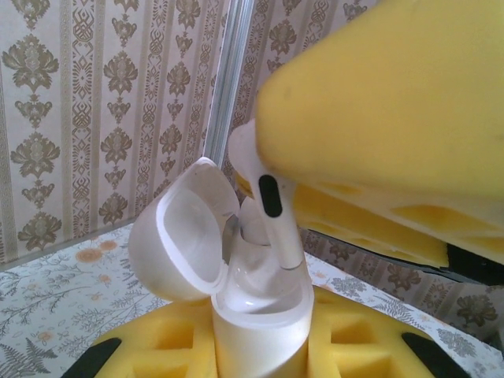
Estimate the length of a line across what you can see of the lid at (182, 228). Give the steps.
True size: about 2.2 cm
Endpoints: (155, 199), (226, 274)
Size in pixels = sqrt((226 - 155)^2 + (274 - 199)^2) = 103 px
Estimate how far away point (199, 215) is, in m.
0.071
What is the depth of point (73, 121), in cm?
50.0
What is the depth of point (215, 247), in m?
0.068
